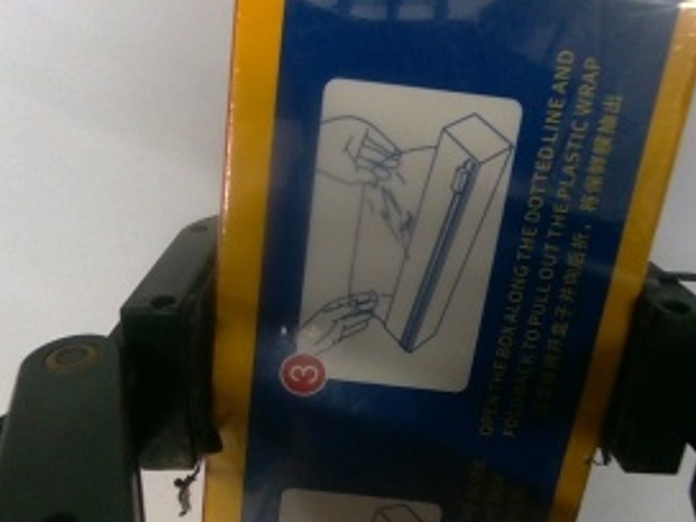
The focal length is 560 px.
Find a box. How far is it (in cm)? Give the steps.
Position in the image: (459, 116)
Opposite edges: (224, 216), (651, 240)
Span in pixels = √((651 − 224)² + (240 − 216)²) = 428 px
Actual span ≈ 5.3 cm
Depth = focal length × actual span / span in pixels = 560 × 5.3 / 428 = 6.9 cm
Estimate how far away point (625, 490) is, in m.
0.135
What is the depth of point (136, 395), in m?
0.071
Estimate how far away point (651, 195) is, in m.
0.067
